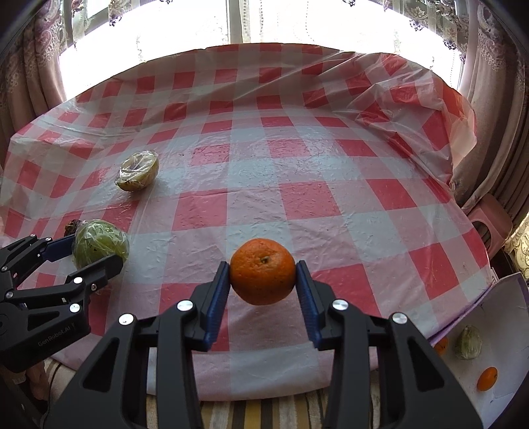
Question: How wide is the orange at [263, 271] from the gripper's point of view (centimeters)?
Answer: 3.7 cm

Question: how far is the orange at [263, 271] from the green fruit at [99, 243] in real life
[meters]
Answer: 0.133 m

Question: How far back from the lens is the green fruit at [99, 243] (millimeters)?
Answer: 123 mm

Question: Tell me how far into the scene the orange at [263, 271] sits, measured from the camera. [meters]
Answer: 0.105 m

